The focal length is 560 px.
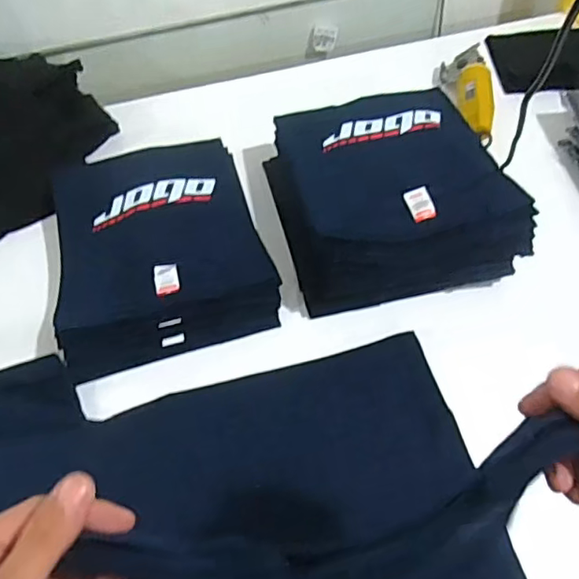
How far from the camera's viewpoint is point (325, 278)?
2.626ft

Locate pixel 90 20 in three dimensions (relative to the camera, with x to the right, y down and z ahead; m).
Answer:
(-0.422, -0.571, 1.185)

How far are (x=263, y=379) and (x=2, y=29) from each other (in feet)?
3.044

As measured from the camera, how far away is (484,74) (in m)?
1.059

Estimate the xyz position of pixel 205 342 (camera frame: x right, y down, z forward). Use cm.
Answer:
(-11.7, 7.4, 78.0)

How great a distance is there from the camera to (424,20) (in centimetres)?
138.0

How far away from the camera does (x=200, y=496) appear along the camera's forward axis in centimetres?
66.3

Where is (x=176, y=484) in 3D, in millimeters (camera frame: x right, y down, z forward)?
(-135, 232, 665)

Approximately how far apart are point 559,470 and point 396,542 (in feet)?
1.169

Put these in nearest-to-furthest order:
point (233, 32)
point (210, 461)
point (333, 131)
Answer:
1. point (210, 461)
2. point (333, 131)
3. point (233, 32)

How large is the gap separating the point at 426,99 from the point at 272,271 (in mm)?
400

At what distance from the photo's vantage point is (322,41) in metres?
1.325

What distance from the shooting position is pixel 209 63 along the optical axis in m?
1.334

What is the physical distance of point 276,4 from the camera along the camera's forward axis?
1.314 m

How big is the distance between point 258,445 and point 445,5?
1219mm

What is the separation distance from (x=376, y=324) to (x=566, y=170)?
0.489 meters

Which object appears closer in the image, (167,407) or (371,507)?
(371,507)

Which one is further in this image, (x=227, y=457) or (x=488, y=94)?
(x=488, y=94)

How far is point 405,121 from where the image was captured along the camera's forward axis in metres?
0.864

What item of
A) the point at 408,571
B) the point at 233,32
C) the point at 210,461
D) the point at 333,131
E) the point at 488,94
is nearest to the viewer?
the point at 408,571

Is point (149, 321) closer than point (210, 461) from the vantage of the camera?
No

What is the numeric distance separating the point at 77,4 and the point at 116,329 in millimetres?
790

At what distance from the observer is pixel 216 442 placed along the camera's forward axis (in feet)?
2.297
